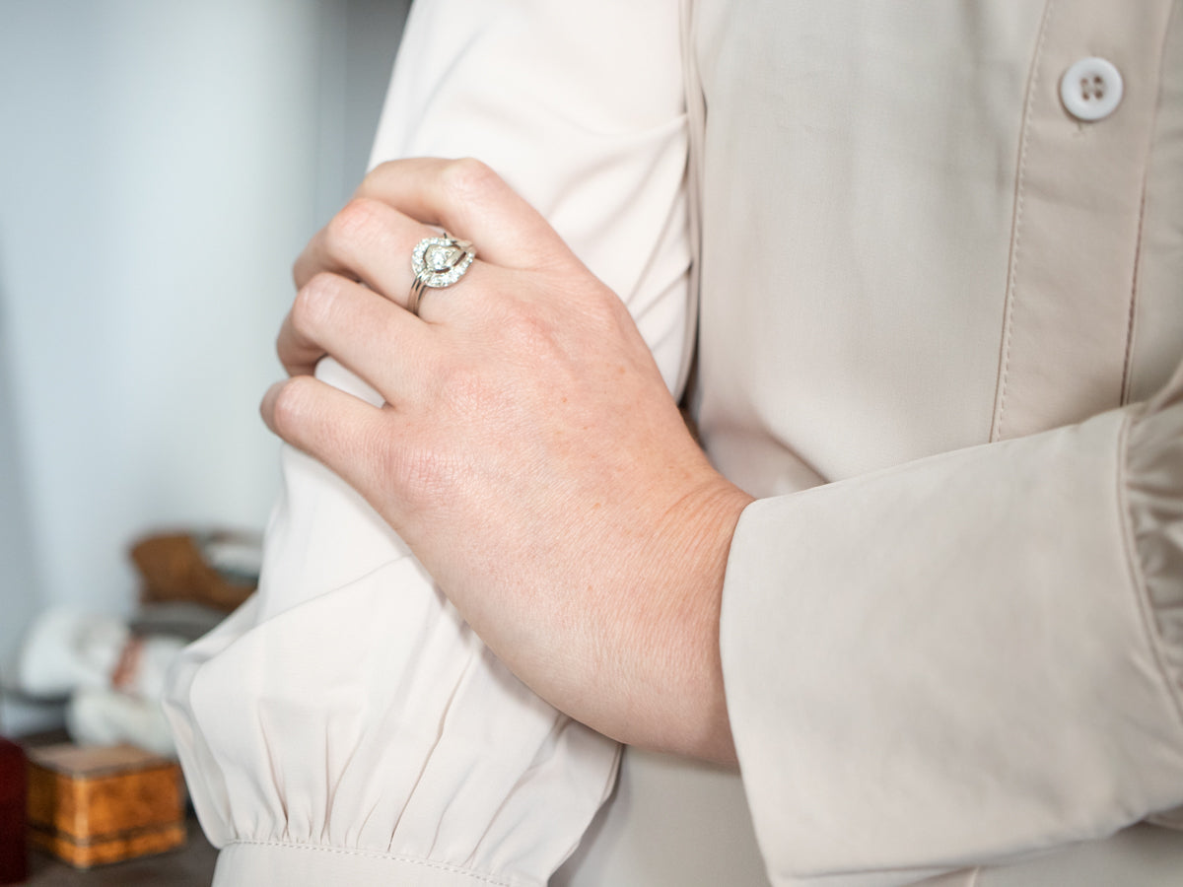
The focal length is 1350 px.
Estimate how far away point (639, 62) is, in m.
0.366
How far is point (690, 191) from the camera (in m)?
0.380
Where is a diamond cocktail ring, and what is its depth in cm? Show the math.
Position in the image: (438, 265)
Edge pixels: (407, 307), (461, 240)
Apparent size = sqrt((461 - 407)^2 + (307 - 240)^2) = 86 px
True size ≈ 2.1 cm
Depth = focal length * true size / apparent size = 1350 * 2.1 / 86 = 33.0 cm
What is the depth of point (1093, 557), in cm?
24.5
